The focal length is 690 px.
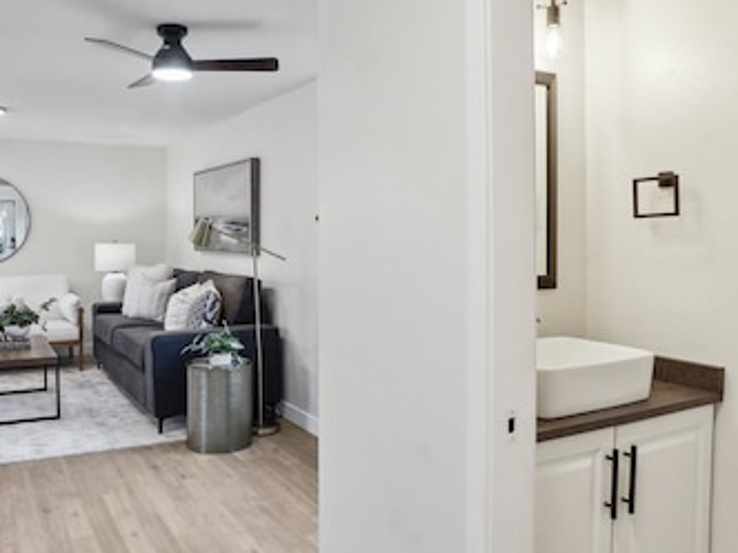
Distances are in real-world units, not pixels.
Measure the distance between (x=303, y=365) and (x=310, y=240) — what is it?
34.4 inches

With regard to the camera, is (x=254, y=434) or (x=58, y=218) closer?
(x=254, y=434)

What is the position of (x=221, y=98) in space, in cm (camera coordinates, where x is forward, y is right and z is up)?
(506, -112, 134)

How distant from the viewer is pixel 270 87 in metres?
4.79

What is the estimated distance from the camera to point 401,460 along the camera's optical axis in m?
1.79

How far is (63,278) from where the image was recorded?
7.09m

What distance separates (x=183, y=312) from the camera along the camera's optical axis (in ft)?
17.0

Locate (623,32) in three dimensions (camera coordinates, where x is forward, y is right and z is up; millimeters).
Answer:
(2399, 873, 848)

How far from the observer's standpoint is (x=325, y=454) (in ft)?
7.15

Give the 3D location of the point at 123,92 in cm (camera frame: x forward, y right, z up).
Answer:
(478, -176, 132)

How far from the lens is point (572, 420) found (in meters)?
1.86

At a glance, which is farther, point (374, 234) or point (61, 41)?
point (61, 41)

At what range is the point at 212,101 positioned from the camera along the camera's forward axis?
5128 mm

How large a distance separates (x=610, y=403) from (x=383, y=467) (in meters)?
0.66

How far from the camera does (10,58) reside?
3.89m

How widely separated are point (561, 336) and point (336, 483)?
0.96 metres

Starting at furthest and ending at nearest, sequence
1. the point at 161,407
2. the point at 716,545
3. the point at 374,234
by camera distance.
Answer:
1. the point at 161,407
2. the point at 716,545
3. the point at 374,234

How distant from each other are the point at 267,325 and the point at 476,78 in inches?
155

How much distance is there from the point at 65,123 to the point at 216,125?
1352mm

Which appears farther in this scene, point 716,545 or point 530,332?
point 716,545

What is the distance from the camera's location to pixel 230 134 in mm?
6025

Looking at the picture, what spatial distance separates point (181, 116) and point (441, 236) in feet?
15.4

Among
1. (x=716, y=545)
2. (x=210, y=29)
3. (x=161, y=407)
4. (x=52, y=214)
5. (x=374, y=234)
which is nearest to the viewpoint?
(x=374, y=234)
